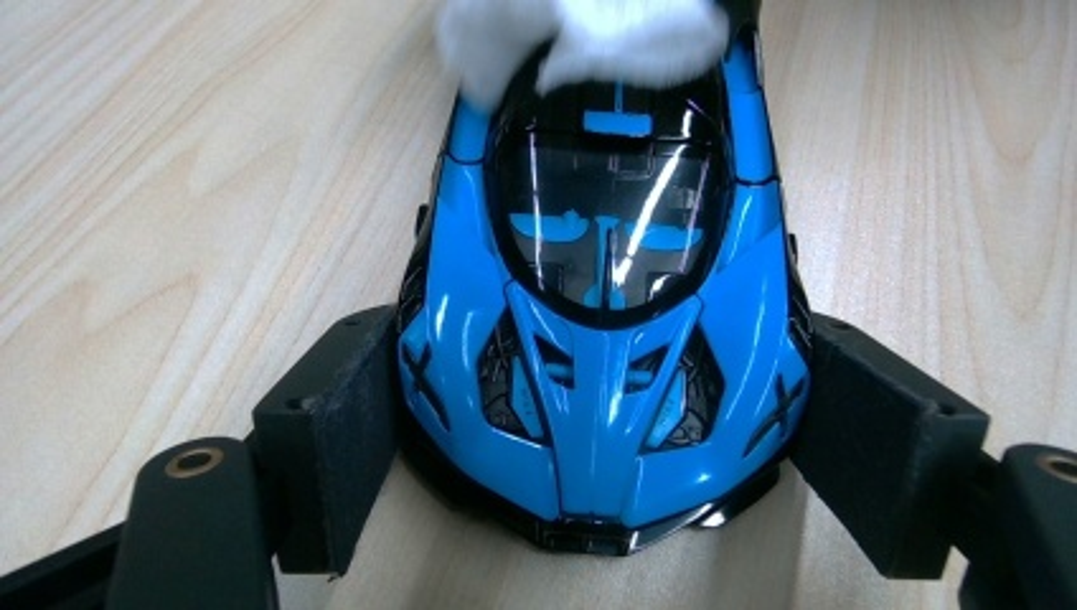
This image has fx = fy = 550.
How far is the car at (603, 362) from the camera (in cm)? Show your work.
Actual span ~ 7.2 cm
Edge pixels: (556, 89), (636, 550)
Apparent span = sqrt((636 - 556)**2 + (550 - 89)**2) = 468 px
Distance from the camera = focal length * actual span / apparent span = 550 * 7.2 / 468 = 8.5 cm
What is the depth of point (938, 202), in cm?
12.7
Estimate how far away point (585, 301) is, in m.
0.080
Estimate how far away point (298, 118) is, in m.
0.139
